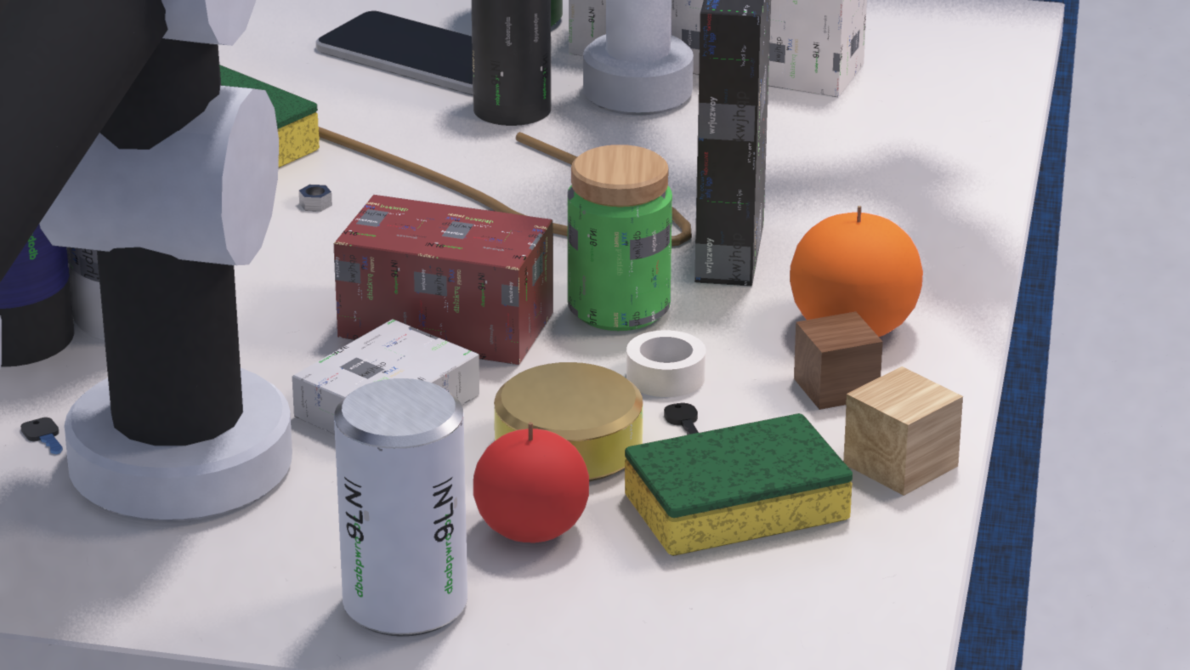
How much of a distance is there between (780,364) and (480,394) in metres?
0.184

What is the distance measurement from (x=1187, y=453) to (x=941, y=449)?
5.755ft

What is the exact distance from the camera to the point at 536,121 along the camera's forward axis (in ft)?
7.010

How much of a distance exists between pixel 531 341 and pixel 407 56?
426 millimetres

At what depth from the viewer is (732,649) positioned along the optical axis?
1579 mm

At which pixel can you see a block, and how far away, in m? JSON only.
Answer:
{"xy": [835, 357], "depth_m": 1.778}

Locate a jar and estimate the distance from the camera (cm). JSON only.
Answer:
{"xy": [619, 237], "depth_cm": 183.6}

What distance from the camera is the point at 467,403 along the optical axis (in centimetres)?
179.7

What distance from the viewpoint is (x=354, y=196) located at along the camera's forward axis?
203.4 centimetres

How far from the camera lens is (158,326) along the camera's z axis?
5.415 ft

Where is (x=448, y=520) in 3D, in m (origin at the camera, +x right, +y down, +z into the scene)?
(-0.075, 0.095, 1.562)

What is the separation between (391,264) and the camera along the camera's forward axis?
182.9 centimetres

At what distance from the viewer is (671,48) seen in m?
2.163

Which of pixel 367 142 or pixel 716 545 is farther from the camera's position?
pixel 367 142

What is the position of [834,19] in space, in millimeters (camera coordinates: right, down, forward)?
(169, -222, 2146)

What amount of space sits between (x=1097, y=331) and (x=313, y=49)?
1638 mm

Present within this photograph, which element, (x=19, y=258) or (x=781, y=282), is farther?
(x=781, y=282)

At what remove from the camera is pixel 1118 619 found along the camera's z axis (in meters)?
3.123

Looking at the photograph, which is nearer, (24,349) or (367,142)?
(24,349)
